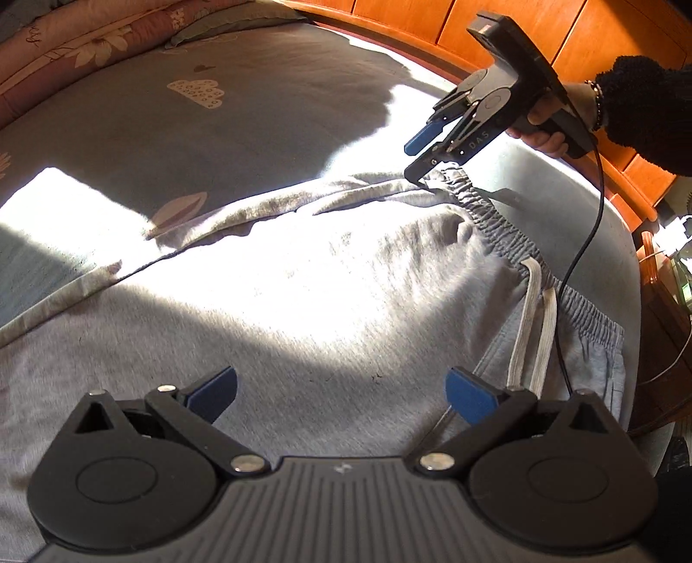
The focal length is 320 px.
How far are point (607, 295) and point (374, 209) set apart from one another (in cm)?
36.0

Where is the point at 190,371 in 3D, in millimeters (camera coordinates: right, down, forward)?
(-102, 53, 195)

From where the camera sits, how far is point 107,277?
207 mm

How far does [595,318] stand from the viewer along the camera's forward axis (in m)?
0.283

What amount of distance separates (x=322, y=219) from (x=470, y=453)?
24.3 centimetres

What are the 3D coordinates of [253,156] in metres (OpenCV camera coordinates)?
(-0.097, -0.146, 0.319)

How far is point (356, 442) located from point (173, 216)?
0.238m

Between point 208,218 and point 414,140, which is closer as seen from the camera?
point 208,218

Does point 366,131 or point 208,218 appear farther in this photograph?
point 366,131

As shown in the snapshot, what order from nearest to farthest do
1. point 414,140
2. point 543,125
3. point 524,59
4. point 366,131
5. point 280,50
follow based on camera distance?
point 524,59 → point 543,125 → point 414,140 → point 366,131 → point 280,50

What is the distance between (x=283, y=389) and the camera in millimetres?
203

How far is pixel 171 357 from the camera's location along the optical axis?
197mm

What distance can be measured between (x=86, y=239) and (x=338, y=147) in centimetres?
29.4

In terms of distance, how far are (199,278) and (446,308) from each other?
0.196m

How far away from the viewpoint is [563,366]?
0.848 ft

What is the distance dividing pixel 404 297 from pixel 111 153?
0.367 m

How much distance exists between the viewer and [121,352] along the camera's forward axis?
0.189 m

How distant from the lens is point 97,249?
223 mm

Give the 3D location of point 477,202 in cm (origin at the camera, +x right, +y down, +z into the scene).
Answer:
(15.2, -10.2, 33.3)

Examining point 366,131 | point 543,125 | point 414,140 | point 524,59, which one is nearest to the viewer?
point 524,59

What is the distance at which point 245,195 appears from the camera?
0.287 meters

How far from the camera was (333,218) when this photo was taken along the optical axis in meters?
0.282
